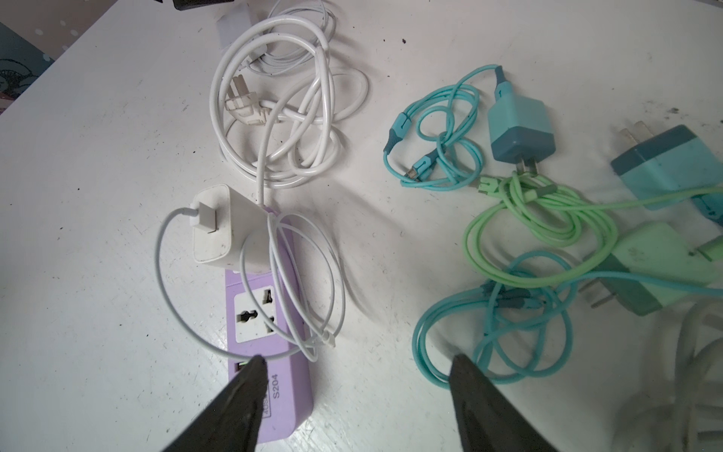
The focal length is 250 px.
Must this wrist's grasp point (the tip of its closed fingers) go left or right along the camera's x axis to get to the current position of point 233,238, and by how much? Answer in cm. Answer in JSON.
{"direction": "left", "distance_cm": 7.4}

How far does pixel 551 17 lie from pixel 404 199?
234mm

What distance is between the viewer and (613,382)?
169 mm

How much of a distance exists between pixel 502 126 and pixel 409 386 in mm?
200

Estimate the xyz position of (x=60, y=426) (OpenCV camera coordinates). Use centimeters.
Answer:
(-27.0, 17.3, 22.8)

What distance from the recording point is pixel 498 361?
0.183 metres

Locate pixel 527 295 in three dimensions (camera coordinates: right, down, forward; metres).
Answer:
(0.120, 0.049, 0.181)

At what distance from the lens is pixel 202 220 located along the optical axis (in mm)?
143

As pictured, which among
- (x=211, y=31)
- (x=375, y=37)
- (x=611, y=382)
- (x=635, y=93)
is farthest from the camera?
(x=211, y=31)

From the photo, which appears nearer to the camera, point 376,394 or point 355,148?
point 376,394

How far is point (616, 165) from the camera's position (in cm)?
20.1

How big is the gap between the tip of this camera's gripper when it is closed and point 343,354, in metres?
0.120

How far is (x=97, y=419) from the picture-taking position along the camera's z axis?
22.4cm

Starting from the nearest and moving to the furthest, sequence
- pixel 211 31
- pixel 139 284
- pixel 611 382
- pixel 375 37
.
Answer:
pixel 611 382, pixel 139 284, pixel 375 37, pixel 211 31

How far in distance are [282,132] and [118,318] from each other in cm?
23.8

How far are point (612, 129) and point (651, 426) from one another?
0.669ft

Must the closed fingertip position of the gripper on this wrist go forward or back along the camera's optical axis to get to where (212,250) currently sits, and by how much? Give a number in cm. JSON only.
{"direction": "forward", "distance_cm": 5.4}

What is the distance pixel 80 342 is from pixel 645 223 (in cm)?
49.4

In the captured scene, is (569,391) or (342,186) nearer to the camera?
(569,391)

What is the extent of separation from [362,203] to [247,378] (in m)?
0.173

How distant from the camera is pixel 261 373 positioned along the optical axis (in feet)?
0.292

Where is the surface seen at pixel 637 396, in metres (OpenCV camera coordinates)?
(0.181, 0.106, 0.165)

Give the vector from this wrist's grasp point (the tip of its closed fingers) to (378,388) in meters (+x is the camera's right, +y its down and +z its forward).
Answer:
(0.015, 0.067, 0.098)

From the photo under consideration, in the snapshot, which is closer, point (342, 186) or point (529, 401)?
point (529, 401)

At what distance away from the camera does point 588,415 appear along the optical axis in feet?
0.546

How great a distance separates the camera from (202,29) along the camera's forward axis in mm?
353

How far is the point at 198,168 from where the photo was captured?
0.931ft
